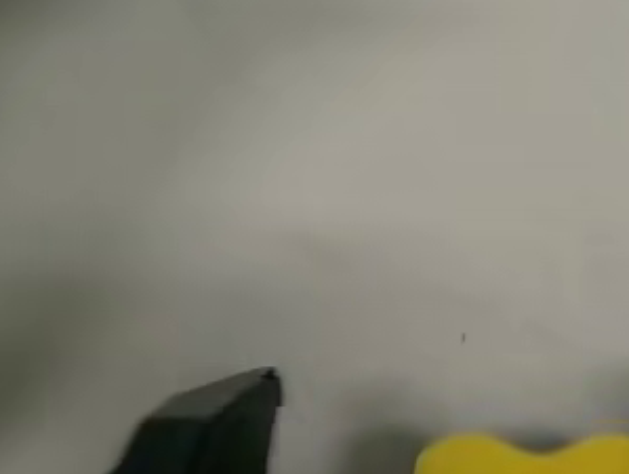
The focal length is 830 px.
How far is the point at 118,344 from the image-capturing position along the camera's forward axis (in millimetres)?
133

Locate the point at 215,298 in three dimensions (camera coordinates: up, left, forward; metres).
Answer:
(-0.010, 0.016, 0.140)

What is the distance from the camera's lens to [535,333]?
0.14 m

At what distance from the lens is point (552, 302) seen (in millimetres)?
138

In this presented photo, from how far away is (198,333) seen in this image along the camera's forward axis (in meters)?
0.14

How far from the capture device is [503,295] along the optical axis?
14.0 centimetres

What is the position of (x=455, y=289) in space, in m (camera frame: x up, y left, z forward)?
(-0.009, -0.024, 0.141)

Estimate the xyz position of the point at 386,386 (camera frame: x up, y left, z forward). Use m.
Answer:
(-0.024, -0.011, 0.131)

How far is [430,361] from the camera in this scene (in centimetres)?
13.3

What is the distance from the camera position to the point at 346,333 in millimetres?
137

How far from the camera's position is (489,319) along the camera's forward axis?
0.14 meters

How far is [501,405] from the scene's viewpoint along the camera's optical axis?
0.418 ft
